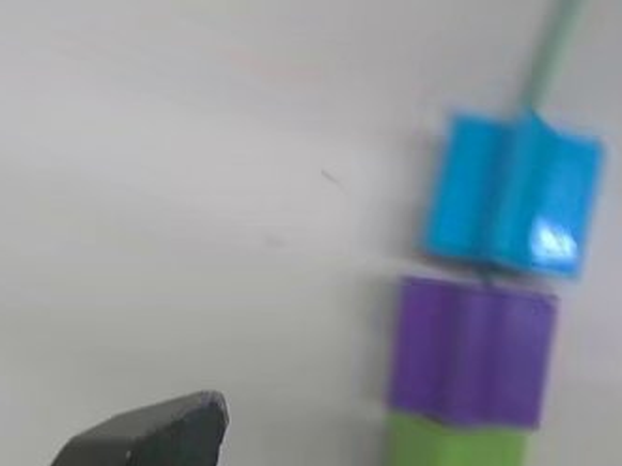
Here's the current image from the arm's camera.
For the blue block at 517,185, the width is 32 millimetres.
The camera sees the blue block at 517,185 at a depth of 152 millimetres.
